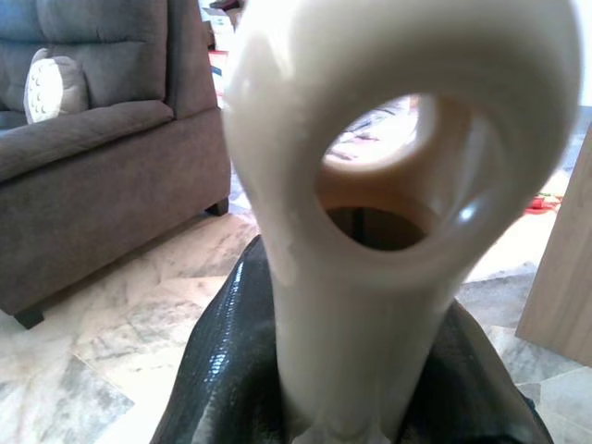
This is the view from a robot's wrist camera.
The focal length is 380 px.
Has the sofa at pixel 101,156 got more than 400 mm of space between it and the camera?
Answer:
Yes.
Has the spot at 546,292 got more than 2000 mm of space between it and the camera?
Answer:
No.
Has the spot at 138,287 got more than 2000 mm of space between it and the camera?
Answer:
No.
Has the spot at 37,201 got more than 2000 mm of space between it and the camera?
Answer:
No.
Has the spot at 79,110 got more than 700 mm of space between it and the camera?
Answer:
Yes.
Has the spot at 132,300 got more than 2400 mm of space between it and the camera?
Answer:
No.
